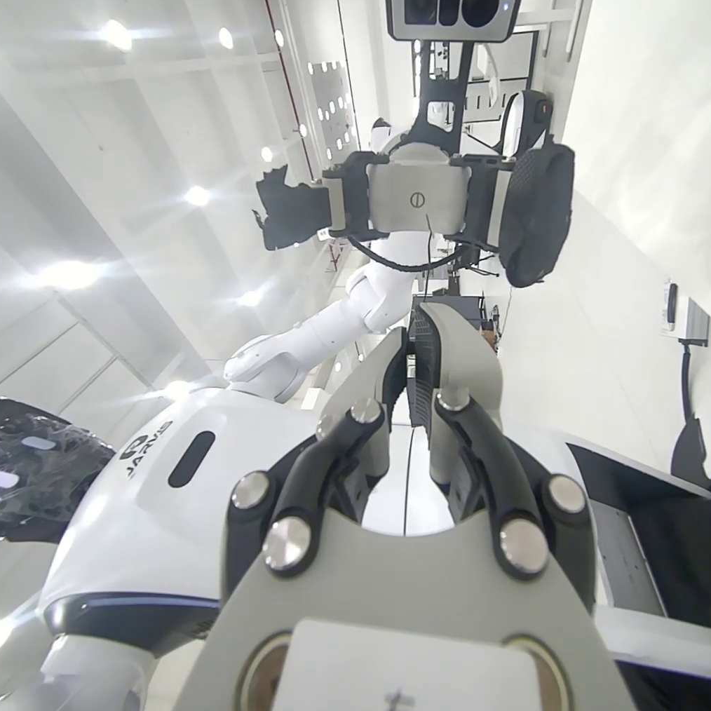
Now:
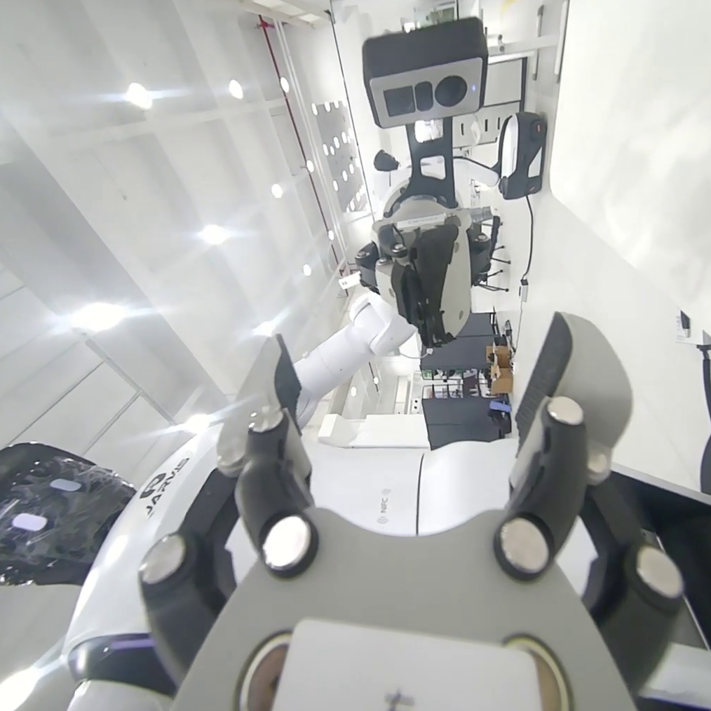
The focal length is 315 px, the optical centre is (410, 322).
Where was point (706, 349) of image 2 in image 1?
[687, 343]
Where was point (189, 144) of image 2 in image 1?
[173, 94]
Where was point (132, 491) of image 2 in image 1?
[111, 452]
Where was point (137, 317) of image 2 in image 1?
[113, 277]
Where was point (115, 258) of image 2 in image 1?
[90, 213]
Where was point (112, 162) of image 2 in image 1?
[87, 107]
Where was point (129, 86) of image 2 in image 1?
[107, 23]
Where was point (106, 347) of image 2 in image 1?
[80, 307]
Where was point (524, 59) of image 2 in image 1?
[535, 32]
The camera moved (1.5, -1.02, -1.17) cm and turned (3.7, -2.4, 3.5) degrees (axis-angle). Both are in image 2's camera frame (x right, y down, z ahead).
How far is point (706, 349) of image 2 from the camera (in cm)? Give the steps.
In image 1: (687, 343)
Lens distortion: small
Without the rotation = (687, 343) rotated by (-3.7, 2.4, -3.5) degrees = (714, 347)
Shift in x = 714 − 706 = 8 px, too small to triangulate
Depth ≈ 104.1 cm
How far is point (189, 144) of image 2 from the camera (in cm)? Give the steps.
In image 1: (173, 94)
Lens distortion: small
Without the rotation = (173, 94) rotated by (-3.7, 2.4, -3.5) degrees = (190, 143)
Shift in x = 190 − 189 = 1 px, too small to triangulate
Depth ≈ 465.3 cm
